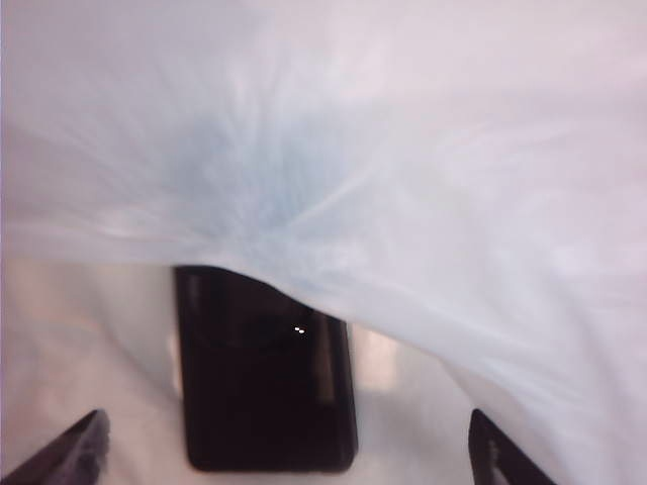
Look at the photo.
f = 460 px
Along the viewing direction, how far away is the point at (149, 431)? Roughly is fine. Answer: about 8in
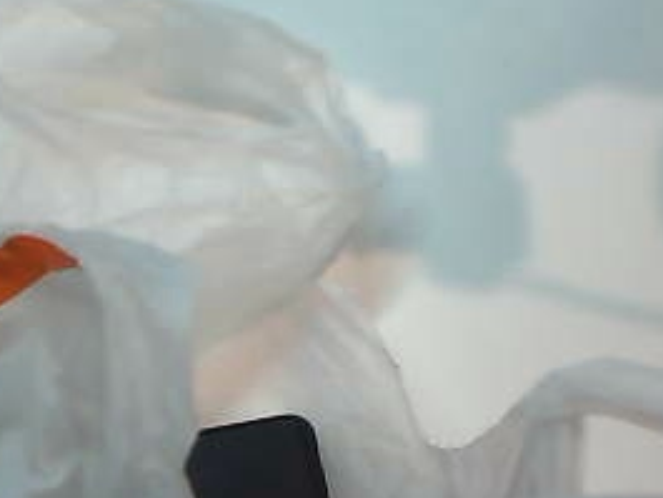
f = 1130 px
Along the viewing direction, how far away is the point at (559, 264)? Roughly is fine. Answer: about 15in
